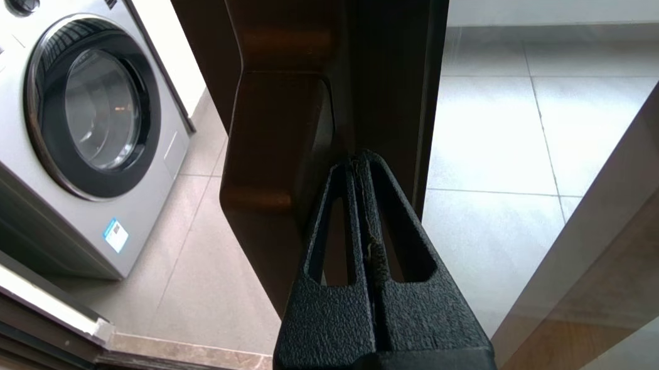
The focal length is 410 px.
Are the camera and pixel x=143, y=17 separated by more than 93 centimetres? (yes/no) yes
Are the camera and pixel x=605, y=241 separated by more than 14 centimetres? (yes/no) yes
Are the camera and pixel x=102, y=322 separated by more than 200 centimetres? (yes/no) no
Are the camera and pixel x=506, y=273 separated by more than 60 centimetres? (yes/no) yes
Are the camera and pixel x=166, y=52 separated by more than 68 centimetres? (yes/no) yes
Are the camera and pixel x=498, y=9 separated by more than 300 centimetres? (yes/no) no
